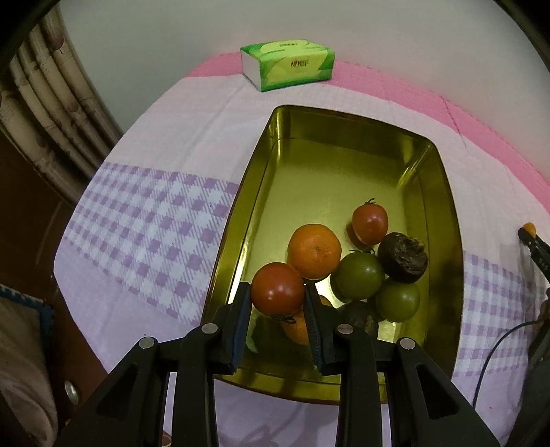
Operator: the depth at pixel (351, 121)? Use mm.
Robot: That's 189 millimeters.
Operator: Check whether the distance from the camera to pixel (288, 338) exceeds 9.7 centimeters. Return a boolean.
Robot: True
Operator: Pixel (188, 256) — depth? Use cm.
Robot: That's 18.1 centimeters.
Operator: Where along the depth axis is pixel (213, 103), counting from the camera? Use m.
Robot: Its depth is about 0.281 meters.
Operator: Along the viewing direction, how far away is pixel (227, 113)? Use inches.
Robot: It's about 10.5 inches away.
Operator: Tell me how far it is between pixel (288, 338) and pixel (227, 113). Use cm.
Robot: Roughly 29.0 centimeters.
